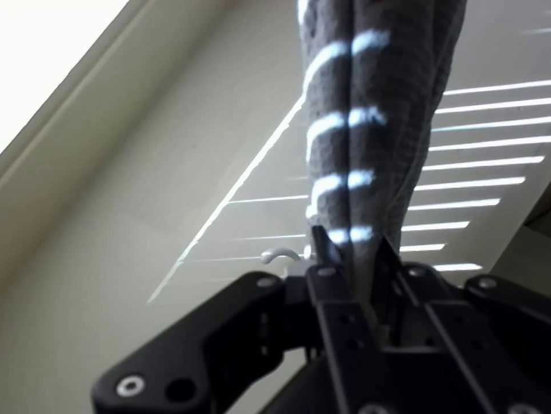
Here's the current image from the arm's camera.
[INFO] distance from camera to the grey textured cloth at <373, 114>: 132 mm.
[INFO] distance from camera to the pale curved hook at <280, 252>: 351 mm.
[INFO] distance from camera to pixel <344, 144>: 139 mm.
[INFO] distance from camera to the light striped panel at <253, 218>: 362 mm.
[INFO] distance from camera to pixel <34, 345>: 360 mm.
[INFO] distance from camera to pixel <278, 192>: 364 mm.
